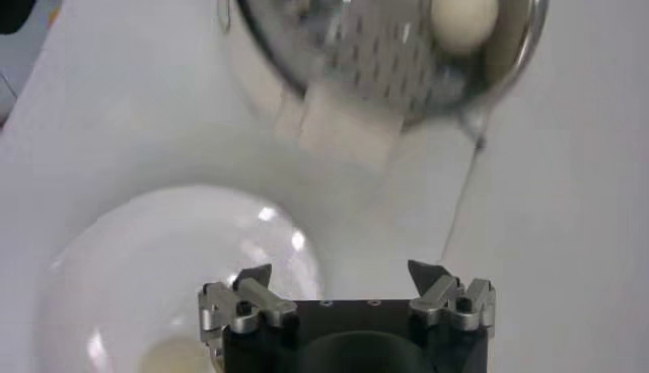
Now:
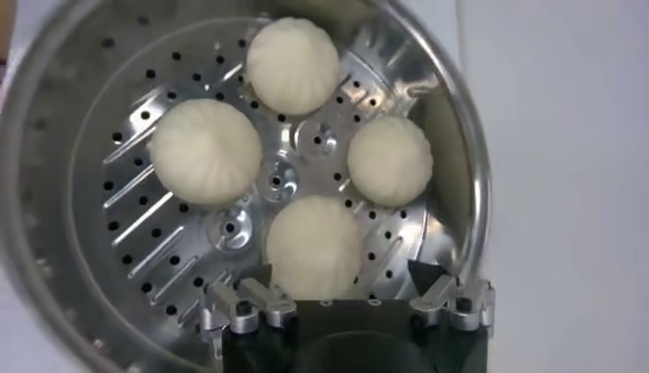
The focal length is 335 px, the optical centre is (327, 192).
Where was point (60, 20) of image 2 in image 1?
out of view
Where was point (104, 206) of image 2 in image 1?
out of view
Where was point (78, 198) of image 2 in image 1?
out of view
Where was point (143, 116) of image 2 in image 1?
out of view
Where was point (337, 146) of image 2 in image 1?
out of view
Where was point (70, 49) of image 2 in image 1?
out of view
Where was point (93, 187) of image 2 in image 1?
out of view
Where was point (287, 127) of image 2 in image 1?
out of view
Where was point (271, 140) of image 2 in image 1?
out of view
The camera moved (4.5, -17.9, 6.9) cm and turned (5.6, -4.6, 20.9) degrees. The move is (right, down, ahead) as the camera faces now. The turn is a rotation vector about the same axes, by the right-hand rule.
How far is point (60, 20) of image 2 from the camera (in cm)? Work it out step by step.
Match in image 1: out of view, so can't triangulate
Depth by eye: about 17.8 cm
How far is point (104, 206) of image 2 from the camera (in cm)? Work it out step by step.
Match in image 1: out of view, so can't triangulate
Depth by eye: about 22.8 cm
